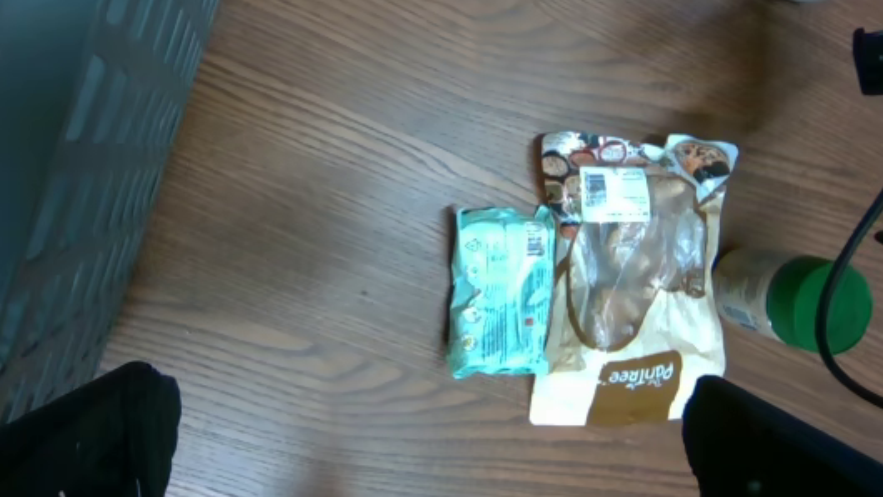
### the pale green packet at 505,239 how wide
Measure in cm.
6.9 centimetres

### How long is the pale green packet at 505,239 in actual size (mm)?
115 millimetres

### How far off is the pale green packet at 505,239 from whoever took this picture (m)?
0.382 metres

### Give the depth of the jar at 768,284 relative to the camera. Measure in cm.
38.7 centimetres

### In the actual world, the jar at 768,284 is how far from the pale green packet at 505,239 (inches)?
7.6 inches

